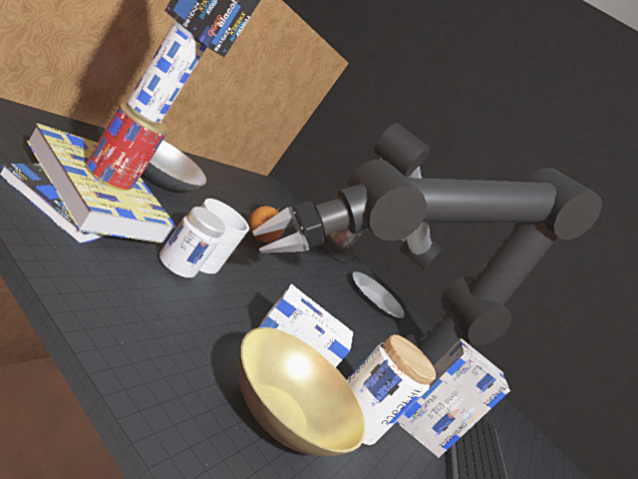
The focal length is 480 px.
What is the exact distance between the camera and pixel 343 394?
66.5 cm

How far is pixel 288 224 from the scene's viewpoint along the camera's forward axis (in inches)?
31.54

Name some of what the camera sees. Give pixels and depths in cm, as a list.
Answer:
- bowl [298, 394]: 66.3 cm
- plate [377, 295]: 128.2 cm
- book [95, 196]: 64.5 cm
- jar [192, 242]: 69.4 cm

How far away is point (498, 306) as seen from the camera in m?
0.97

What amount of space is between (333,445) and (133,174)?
464 mm

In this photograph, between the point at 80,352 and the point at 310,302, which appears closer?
the point at 80,352

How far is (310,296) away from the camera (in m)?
0.99

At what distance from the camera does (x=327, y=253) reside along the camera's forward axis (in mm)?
1312

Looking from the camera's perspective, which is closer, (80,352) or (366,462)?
(80,352)

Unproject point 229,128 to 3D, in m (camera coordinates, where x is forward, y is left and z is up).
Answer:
(1.357, 0.252, 0.313)

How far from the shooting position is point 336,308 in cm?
103.0

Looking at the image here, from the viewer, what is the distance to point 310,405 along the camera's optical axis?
2.153 feet

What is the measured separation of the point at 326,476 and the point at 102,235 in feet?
1.43

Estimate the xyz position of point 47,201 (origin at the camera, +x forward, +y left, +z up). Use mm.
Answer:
(625, 357, 50)

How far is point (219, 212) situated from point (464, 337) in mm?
565

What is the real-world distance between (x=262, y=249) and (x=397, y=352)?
0.26m

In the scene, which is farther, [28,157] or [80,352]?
[28,157]

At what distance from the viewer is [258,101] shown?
4.479 feet
